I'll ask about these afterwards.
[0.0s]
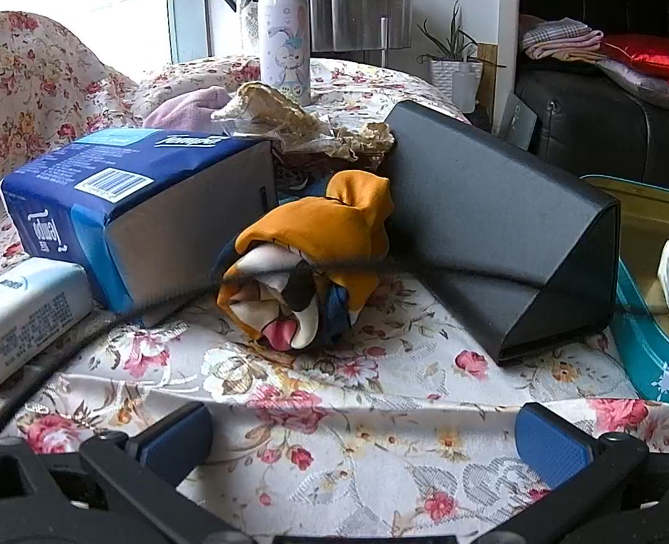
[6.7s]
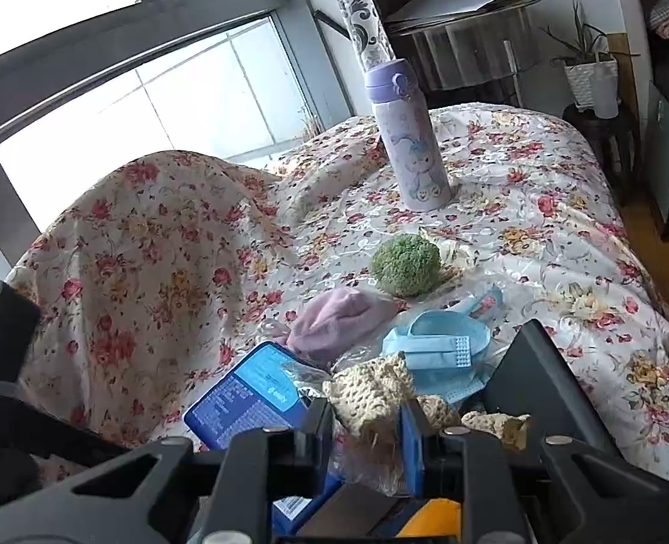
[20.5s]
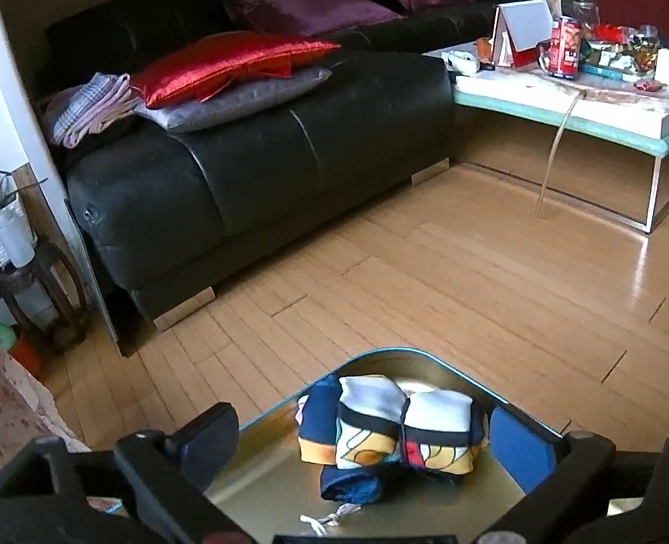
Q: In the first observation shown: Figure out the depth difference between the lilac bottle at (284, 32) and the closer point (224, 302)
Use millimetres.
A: Approx. 337 mm.
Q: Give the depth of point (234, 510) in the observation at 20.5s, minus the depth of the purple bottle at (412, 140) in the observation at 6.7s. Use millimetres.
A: -299 mm.
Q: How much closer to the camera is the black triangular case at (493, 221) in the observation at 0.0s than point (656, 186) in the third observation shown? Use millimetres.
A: 652 mm.
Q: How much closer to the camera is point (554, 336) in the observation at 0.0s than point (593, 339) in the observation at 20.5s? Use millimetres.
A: 544 mm.
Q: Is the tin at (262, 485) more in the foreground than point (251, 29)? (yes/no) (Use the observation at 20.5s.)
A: Yes.
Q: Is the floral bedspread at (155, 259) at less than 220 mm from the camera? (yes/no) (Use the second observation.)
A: No.
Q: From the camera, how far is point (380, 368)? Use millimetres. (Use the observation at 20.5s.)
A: Approx. 267 mm.
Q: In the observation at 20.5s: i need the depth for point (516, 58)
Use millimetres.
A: Approx. 1050 mm.
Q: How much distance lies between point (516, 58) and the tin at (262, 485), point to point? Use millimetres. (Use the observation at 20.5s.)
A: Approx. 1166 mm.
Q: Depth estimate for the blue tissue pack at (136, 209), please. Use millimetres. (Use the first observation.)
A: Approx. 171 mm.
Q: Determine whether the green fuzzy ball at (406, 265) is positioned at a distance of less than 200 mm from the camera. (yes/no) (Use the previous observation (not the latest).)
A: No.
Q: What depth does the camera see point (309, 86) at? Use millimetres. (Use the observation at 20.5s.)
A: Approx. 956 mm.
